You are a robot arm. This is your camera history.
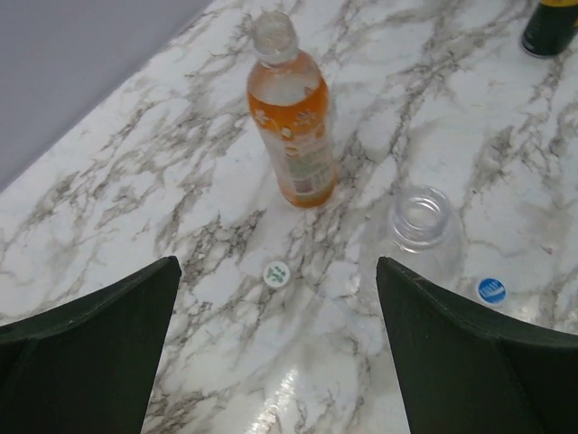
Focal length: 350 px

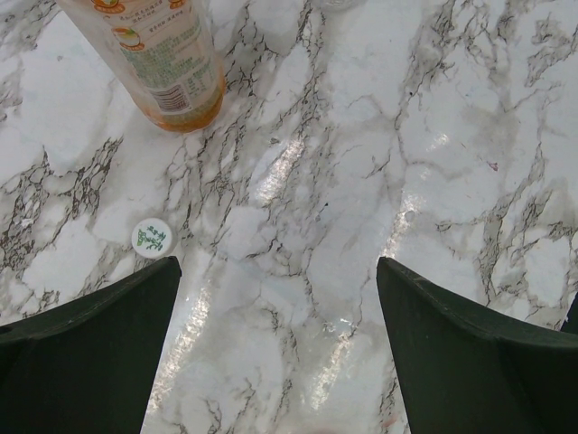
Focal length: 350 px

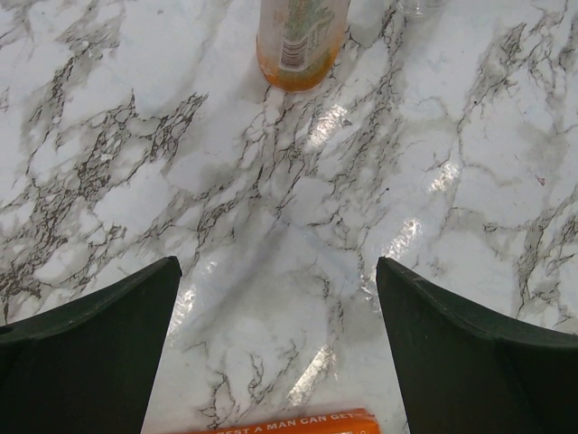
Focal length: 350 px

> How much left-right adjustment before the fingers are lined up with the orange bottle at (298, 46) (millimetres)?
right 11
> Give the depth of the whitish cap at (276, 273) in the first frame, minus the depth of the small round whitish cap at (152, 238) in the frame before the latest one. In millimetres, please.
122
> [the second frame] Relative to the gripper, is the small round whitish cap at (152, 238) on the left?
yes
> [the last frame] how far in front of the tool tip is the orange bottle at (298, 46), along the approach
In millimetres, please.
146
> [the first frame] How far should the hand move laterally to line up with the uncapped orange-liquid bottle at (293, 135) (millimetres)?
right 8
